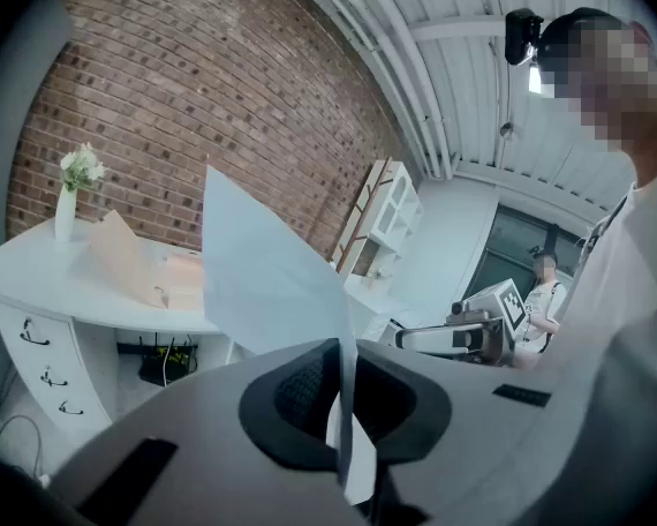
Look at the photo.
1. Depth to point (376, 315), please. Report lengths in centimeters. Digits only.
117.0
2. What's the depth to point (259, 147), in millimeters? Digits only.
831
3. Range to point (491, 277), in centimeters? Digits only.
170.9
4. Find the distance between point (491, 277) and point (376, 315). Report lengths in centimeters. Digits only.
183.0
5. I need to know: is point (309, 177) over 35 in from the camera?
Yes.
